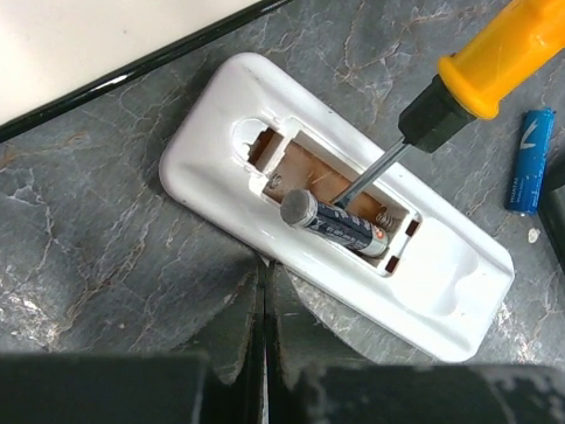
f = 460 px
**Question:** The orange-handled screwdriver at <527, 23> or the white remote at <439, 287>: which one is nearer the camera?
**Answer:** The orange-handled screwdriver

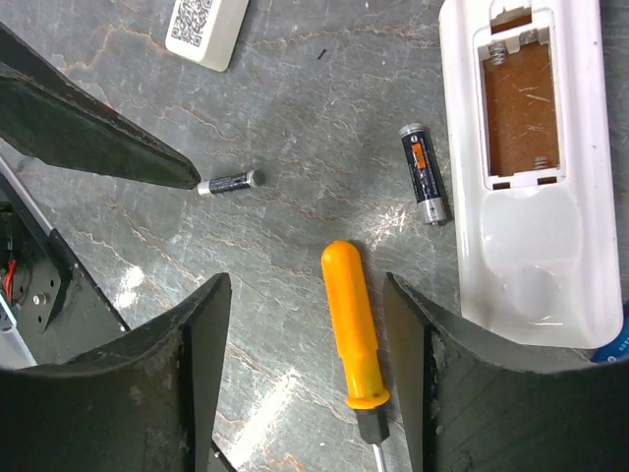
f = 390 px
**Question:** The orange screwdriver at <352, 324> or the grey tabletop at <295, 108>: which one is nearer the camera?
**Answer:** The orange screwdriver

